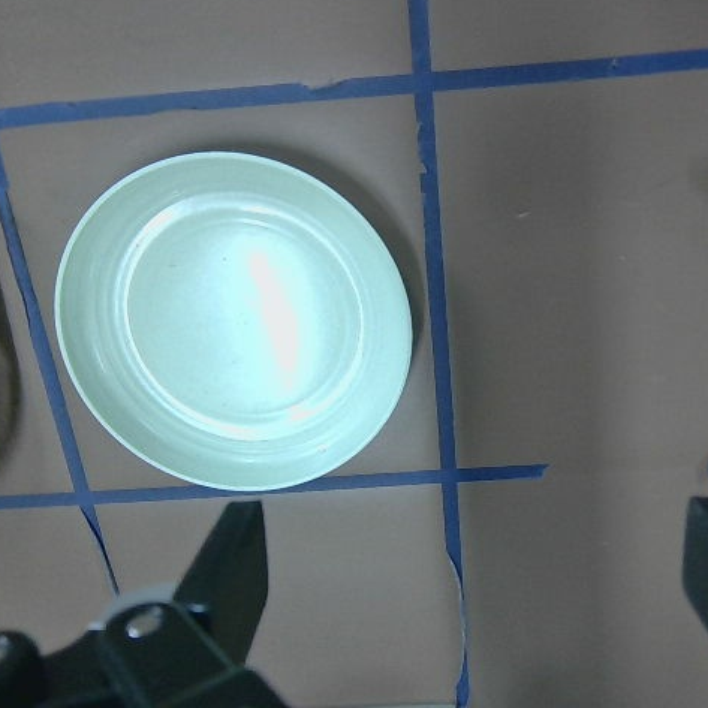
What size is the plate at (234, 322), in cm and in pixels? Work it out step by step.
Actual size ≈ 19.6 cm
Opposite edges: (56, 321), (409, 321)
Size in pixels = 409 - 56 = 353 px
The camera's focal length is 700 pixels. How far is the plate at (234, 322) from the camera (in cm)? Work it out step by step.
Distance from the camera = focal length · actual size / size in pixels = 700 · 19.6 / 353 = 38.9 cm
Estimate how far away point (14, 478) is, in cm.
45.0
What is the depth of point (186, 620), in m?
0.10
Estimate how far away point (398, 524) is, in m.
0.46
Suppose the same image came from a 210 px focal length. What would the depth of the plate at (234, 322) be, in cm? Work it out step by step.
Distance from the camera = focal length · actual size / size in pixels = 210 · 19.6 / 353 = 11.7 cm
